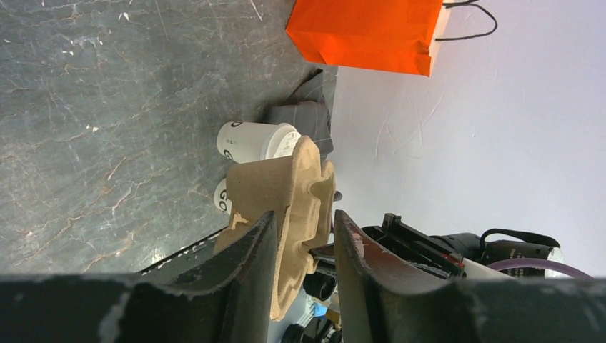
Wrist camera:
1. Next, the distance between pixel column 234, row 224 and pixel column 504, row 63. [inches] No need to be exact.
The distance is about 30 inches.
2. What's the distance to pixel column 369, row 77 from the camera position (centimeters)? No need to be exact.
The depth is 84 centimeters.
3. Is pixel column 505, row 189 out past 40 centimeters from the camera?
Yes
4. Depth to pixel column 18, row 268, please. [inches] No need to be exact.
It's 12 inches away.
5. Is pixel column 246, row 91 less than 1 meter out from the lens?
Yes
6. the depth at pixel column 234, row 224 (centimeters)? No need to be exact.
Maybe 18 centimeters.
